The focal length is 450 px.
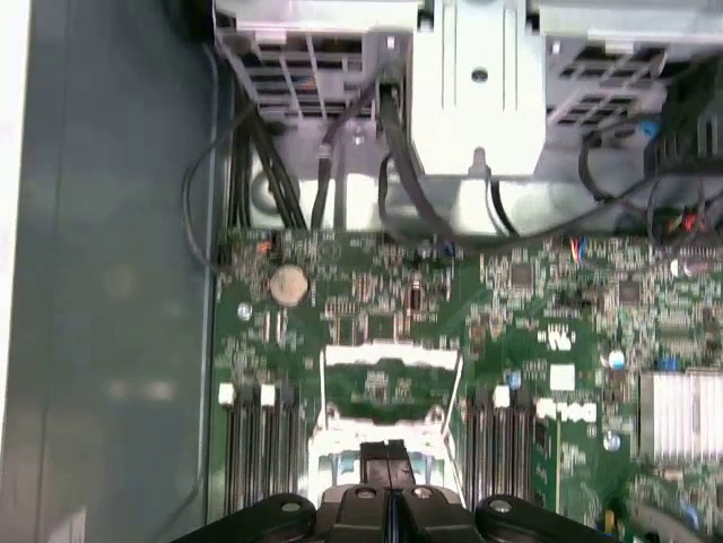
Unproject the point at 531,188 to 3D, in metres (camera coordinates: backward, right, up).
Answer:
(-0.253, 0.098, 0.050)

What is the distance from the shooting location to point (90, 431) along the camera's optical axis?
13.4cm

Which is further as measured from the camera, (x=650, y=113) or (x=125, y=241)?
(x=650, y=113)

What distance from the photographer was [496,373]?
23.6 cm

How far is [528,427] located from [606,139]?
16.8cm

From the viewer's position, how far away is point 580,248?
8.65 inches

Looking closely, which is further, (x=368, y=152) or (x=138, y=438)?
(x=368, y=152)

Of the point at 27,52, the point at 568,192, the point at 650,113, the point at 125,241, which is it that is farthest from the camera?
the point at 568,192

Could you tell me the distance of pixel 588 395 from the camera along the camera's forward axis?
23.5 centimetres

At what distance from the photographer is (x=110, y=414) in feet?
0.475

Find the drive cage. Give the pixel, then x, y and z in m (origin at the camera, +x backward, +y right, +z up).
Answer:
(480, 79), at (-0.162, 0.044, 0.071)

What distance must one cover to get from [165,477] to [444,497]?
0.441 feet

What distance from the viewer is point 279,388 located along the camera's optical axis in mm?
224

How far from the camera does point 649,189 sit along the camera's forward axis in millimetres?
248

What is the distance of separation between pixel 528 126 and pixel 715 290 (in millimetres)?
164

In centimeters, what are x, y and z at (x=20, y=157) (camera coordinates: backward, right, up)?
(-10.5, -8.0, 2.8)

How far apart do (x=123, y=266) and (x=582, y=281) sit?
0.712 feet

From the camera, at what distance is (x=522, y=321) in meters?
0.237
